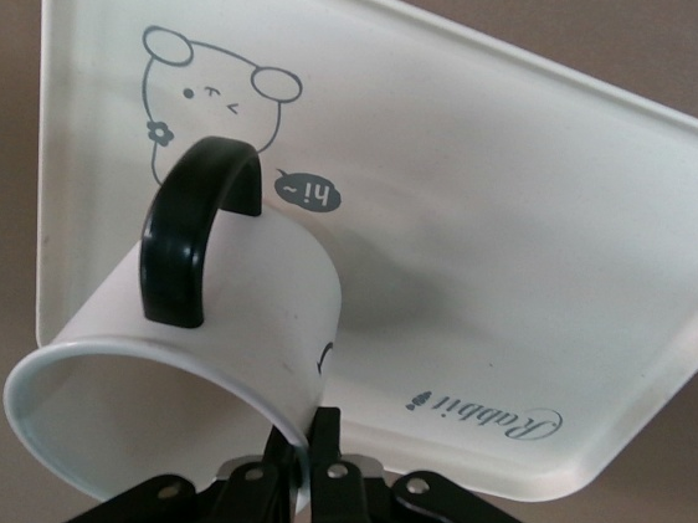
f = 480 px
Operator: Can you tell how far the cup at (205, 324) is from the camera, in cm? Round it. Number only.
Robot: 13
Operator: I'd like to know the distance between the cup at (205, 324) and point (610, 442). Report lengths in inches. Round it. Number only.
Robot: 10
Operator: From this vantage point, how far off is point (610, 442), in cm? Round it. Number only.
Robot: 27
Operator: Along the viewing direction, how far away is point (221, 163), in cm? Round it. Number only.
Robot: 12
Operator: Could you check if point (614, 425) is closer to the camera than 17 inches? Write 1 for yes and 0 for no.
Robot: 1
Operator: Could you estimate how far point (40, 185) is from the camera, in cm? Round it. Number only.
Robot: 19
